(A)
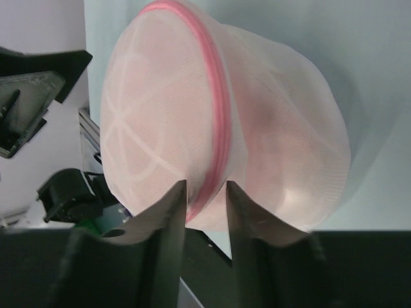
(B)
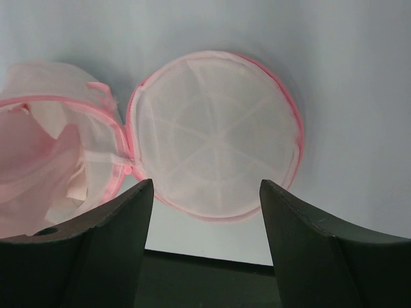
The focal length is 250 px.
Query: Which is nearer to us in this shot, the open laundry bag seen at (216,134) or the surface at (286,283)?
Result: the surface at (286,283)
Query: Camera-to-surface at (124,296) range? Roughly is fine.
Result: ~10 centimetres
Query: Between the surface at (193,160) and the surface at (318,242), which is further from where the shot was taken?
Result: the surface at (193,160)
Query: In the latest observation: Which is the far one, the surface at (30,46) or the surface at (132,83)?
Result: the surface at (30,46)
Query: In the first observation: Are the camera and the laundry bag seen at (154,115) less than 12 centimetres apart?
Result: no
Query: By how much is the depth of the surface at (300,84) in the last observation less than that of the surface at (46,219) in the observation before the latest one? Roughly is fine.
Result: 20 centimetres
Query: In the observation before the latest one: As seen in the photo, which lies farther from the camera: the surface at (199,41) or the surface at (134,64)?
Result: the surface at (134,64)
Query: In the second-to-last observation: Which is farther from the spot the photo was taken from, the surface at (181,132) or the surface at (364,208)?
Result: the surface at (364,208)
